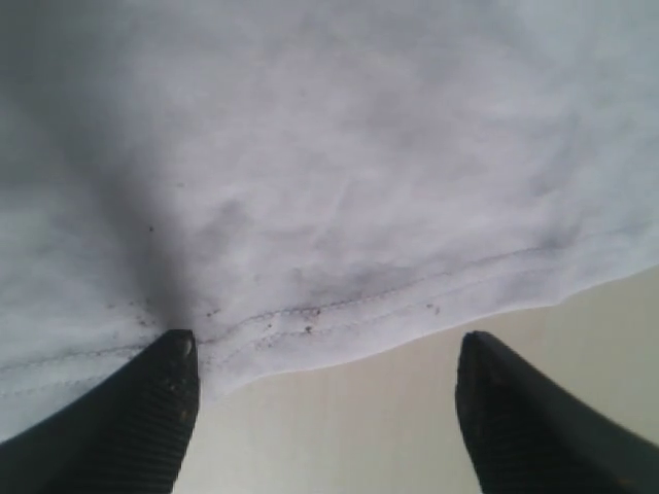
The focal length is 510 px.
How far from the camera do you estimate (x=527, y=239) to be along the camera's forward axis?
172 millimetres

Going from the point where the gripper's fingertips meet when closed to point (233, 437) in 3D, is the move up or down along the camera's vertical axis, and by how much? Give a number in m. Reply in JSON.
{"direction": "down", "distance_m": 0.031}

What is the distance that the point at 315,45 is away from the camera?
0.401 ft

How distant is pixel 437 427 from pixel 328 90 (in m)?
0.127

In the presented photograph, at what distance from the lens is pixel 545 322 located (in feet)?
0.615

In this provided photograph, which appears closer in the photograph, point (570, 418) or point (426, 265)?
point (570, 418)

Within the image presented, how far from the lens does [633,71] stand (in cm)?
16.2

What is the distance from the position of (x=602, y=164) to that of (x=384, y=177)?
0.269ft

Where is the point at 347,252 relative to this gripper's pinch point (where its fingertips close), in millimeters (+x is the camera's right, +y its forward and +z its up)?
(6, 27, 25)

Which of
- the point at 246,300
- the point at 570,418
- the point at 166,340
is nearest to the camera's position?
the point at 570,418

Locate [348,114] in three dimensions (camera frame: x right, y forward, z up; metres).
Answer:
(0.005, 0.132, 0.029)

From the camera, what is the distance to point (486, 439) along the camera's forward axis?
10.3cm

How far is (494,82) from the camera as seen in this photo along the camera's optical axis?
14.5 centimetres

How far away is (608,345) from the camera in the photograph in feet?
0.676

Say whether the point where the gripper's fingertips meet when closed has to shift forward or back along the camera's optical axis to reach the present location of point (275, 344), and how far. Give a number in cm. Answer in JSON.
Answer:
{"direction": "forward", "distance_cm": 2.8}

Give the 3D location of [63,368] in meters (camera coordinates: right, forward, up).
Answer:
(-0.066, 0.127, -0.035)

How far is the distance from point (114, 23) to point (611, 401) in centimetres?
23.4

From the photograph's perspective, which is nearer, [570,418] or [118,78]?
[570,418]

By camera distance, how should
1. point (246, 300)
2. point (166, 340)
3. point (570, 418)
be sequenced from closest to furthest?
point (570, 418), point (166, 340), point (246, 300)

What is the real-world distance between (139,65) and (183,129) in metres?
0.016

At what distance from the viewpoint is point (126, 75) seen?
0.109 metres

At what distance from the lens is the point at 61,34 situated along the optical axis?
0.102m

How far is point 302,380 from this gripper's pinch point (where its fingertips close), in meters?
0.038

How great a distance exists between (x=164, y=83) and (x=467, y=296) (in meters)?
0.115

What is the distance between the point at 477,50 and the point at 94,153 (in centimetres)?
10.1

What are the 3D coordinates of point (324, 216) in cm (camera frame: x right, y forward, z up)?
(-0.1, 14.0, 0.3)

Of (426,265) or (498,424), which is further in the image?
(426,265)
